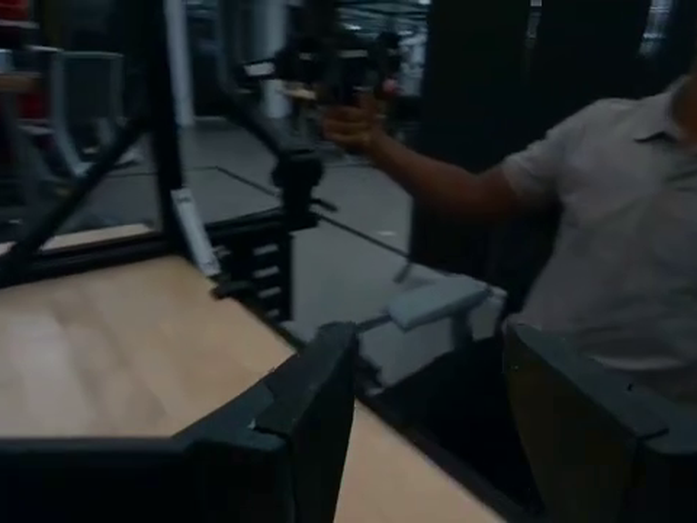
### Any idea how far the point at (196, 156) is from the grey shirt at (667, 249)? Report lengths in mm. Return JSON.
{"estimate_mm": 5375}

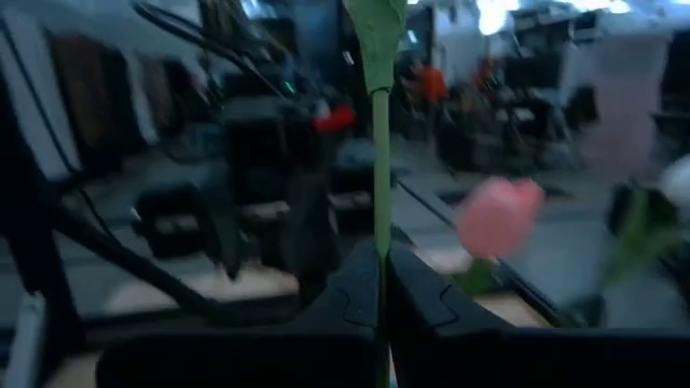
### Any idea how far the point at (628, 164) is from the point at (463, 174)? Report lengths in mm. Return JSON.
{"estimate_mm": 2079}

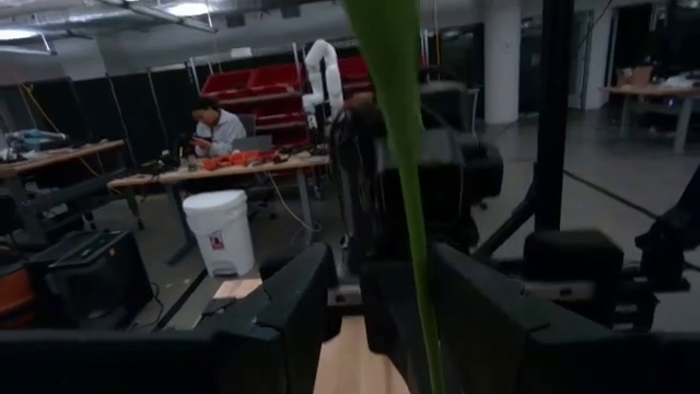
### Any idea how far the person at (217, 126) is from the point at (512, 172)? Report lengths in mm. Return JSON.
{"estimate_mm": 3297}

